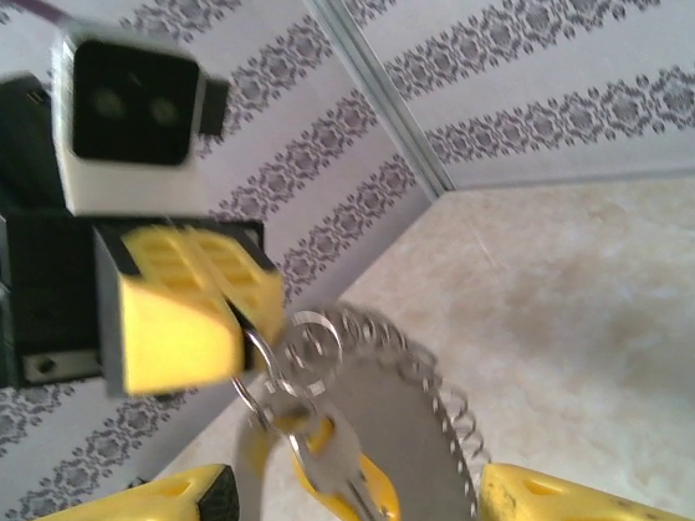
The silver key lies at roughly 14 centimetres from the camera.
